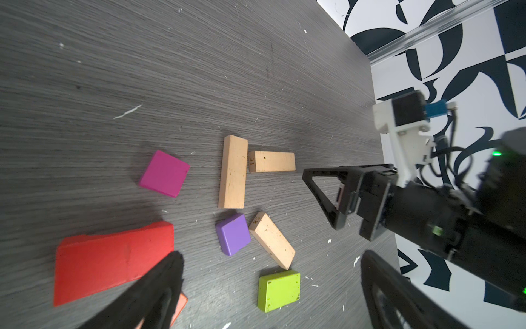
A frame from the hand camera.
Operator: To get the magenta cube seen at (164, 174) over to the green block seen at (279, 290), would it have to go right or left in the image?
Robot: right
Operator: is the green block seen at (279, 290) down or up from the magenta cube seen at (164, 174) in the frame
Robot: down
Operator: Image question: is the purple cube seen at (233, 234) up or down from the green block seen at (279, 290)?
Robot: up
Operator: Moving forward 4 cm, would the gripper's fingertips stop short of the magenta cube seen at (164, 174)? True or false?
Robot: true
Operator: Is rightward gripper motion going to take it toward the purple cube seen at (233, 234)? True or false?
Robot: false
